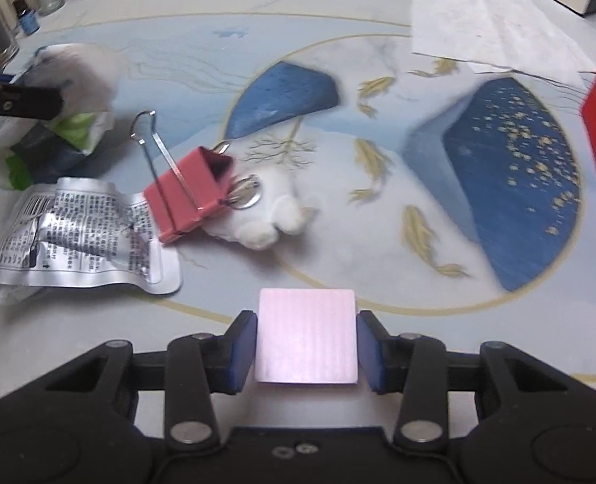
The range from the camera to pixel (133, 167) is 244 millimetres.
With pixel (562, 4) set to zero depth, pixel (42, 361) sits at -175 millimetres.
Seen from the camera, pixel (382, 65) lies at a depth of 281 millimetres.
